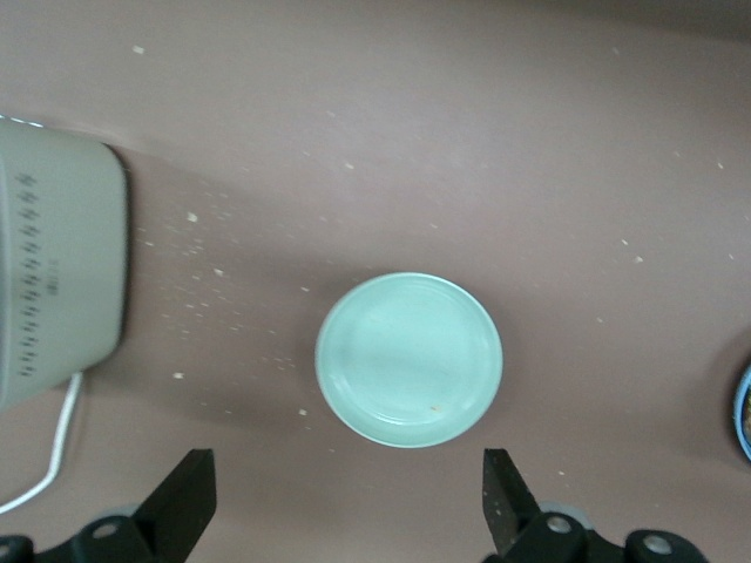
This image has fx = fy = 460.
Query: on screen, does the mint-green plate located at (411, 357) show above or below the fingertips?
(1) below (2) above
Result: (2) above
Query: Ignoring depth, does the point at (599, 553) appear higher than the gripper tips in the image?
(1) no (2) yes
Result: (1) no
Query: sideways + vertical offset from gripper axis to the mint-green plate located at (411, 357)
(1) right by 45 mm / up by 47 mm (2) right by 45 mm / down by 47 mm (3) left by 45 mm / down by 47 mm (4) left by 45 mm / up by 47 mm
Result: (2) right by 45 mm / down by 47 mm
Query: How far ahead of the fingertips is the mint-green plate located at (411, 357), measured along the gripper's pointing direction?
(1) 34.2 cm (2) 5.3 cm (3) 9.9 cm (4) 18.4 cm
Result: (1) 34.2 cm
